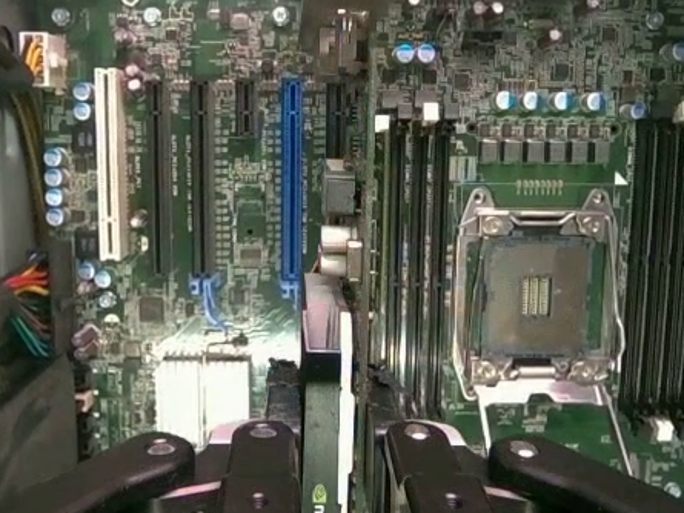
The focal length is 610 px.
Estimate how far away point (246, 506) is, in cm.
8.2
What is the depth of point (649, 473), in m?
0.296
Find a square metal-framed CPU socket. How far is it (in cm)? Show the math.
Location: (541, 291)
Endpoints: (537, 209), (537, 377)
Span in pixels = 377 - 209 = 168 px
Real span ≈ 8.0 cm
Depth = focal length × real span / span in pixels = 610 × 8.0 / 168 = 29.0 cm
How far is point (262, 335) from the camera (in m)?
0.289
